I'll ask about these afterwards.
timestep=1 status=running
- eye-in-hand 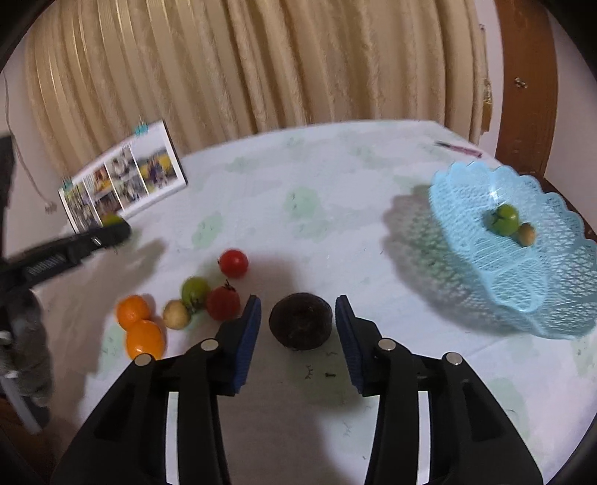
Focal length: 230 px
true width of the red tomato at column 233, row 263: 2.9 centimeters.
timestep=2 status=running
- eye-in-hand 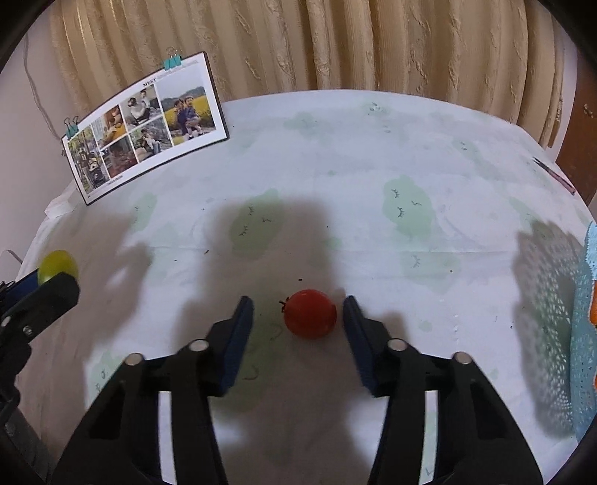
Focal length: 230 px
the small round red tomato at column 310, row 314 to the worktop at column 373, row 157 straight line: 17.7 centimeters.
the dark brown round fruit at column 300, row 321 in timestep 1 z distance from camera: 13.0 centimeters.
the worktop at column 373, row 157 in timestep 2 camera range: 21.2 centimeters.
